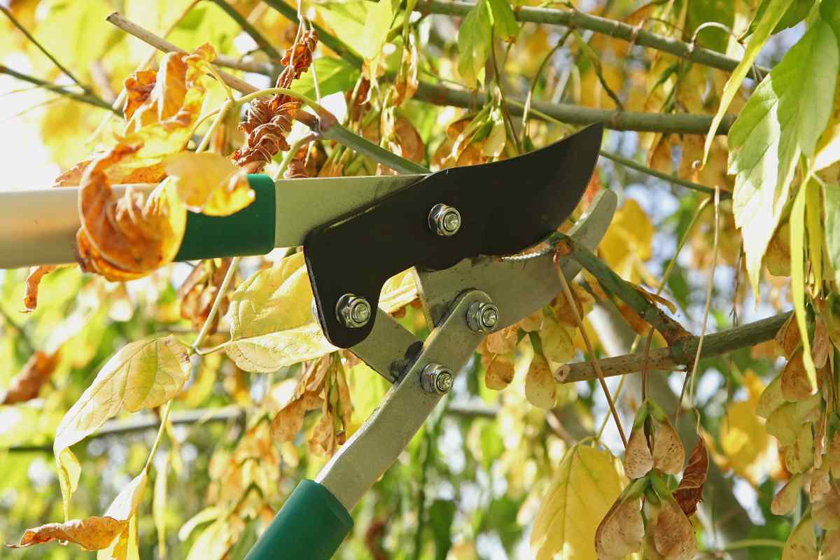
### Is the breadth of the yellow leaf at pixel <287, 316> smaller than 6.7 cm? (yes/no)
yes

### Set the gripper width for the thin twig at pixel <682, 357>: how wide is it? Measure in centimeters. Reply in plain English.
Around 1.1 cm across.

### Check the length of the yellow leaf at pixel <287, 316>. Measure in centimeters. Reply in plain English.
I'd put the yellow leaf at pixel <287, 316> at 8.7 cm.

